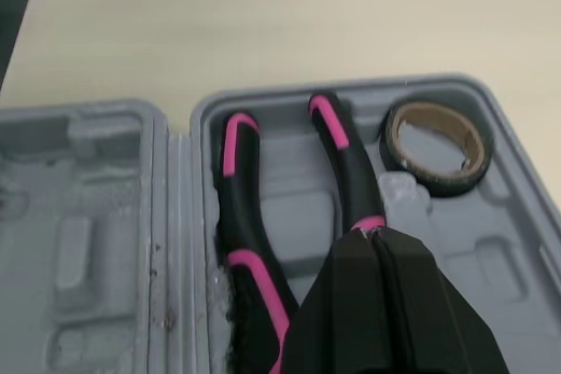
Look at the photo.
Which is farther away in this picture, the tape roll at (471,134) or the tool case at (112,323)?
tape roll
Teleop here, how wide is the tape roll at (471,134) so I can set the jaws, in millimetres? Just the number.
42
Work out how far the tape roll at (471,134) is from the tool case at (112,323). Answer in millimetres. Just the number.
143
